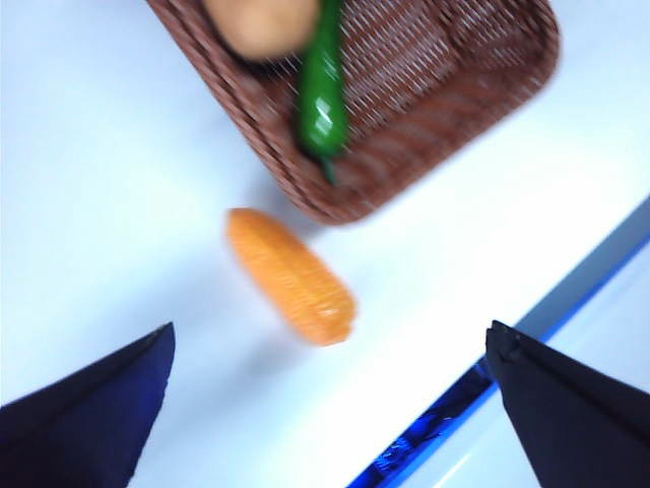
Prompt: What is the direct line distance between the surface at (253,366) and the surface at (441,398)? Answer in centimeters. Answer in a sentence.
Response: The actual distance between the surface at (253,366) and the surface at (441,398) is close to 15.0 cm.

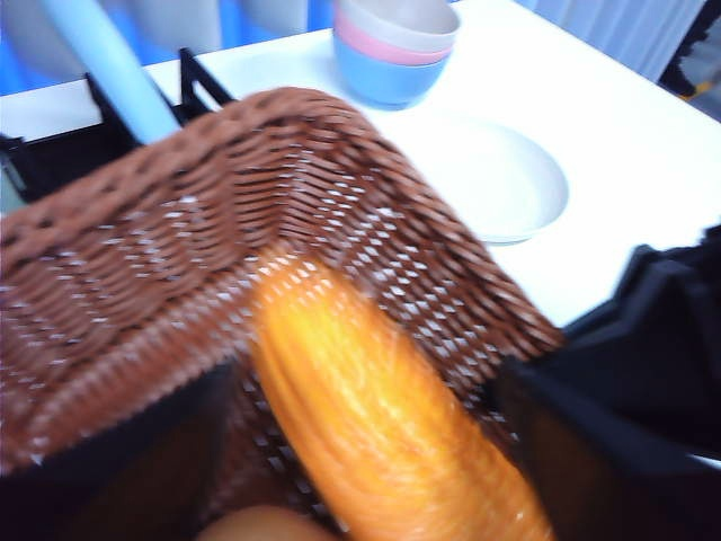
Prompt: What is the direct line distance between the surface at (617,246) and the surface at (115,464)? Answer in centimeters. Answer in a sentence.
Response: The actual distance between the surface at (617,246) and the surface at (115,464) is close to 54.8 cm.

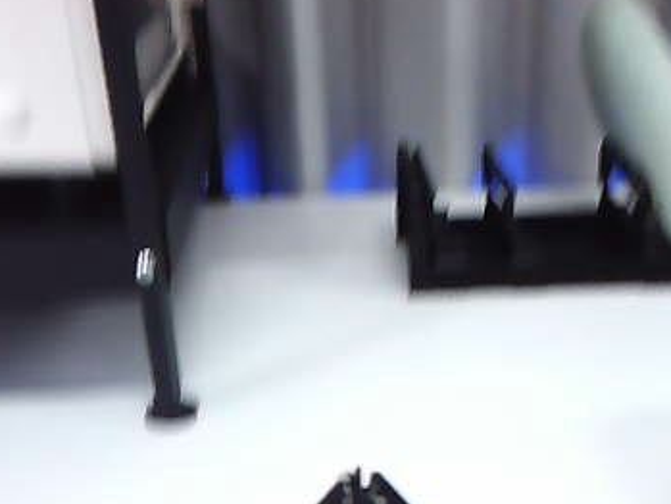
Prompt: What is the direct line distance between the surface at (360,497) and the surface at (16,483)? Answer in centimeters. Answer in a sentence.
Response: The actual distance between the surface at (360,497) and the surface at (16,483) is close to 34.8 cm.

